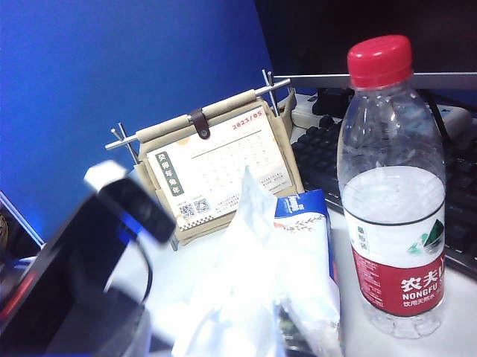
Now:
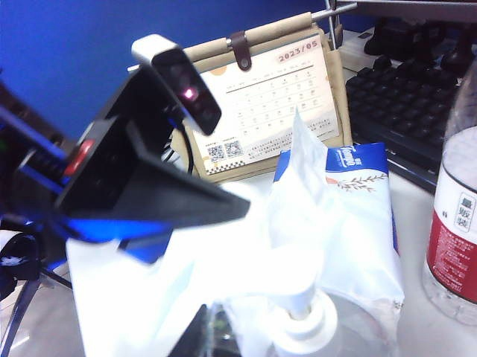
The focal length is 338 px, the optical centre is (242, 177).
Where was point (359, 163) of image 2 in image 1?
[302, 208]
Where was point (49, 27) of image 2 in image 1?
[36, 116]
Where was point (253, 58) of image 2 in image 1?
[210, 128]
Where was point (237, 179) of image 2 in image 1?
[207, 233]
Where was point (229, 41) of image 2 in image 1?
[190, 117]
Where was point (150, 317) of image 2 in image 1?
out of view
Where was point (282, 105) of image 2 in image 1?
[240, 164]
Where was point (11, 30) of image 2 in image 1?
[2, 120]
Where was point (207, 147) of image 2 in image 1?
[179, 206]
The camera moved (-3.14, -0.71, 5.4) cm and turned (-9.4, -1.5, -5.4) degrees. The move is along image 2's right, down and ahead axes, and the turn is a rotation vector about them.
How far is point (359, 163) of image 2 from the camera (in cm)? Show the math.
Same point in image 1: (302, 208)
Lens distortion: small
Corrected for the turn = (302, 208) rotated by (9.4, 1.5, 5.4) degrees = (310, 158)
Shift in x = 310 - 359 = -49 px
Pixels from centre = 310 - 242 = 68 px
Depth = (focal length · move right - pixels from centre · move ahead) / shift = (338 · (-3.14) - 68 · 5.4) / (-49) = (-1061.32 - 367.2) / (-49) = -1428.52 / (-49) = 29.2 cm
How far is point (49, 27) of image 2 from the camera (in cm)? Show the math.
Same point in image 1: (36, 116)
Lens distortion: small
Corrected for the turn = (36, 116) rotated by (9.4, 1.5, 5.4) degrees = (48, 38)
Shift in y = 38 - 27 = 11 px
Pixels from centre = 38 - 177 = -139 px
Depth = (focal length · move down - pixels from centre · move ahead) / shift = (338 · (-0.71) - (-139) · 5.4) / 11 = (-239.98 - (-750.6)) / 11 = 510.62 / 11 = 46.4 cm
